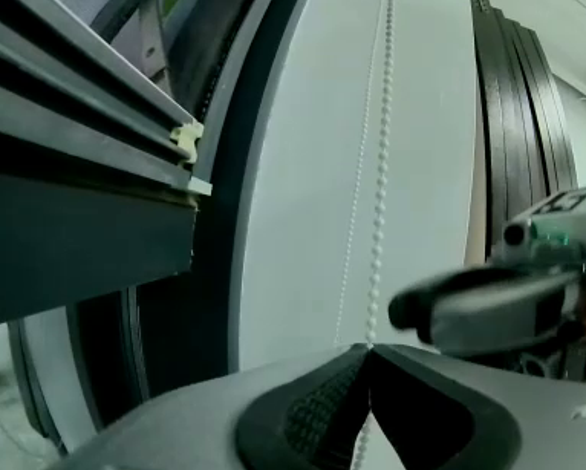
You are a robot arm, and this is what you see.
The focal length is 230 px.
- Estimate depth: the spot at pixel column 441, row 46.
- ~20.8 cm
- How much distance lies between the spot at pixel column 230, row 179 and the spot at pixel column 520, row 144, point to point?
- ~56.1 cm
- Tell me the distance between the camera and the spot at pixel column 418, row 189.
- ~21.5 cm
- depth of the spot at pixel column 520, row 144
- ~31.5 cm
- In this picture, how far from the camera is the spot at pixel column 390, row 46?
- ~21.9 cm
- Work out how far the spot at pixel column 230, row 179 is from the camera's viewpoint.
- ~22.2 cm
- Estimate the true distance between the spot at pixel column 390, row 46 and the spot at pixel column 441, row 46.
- ~7.3 cm
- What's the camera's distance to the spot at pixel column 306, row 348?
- ~23.6 cm
